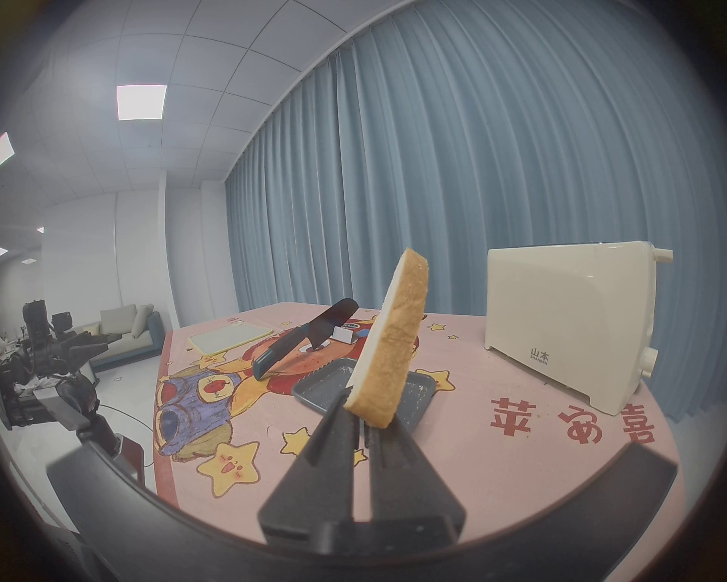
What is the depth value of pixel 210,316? 3.009 metres
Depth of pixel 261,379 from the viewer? 0.266 metres
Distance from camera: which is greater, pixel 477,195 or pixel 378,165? Pixel 378,165
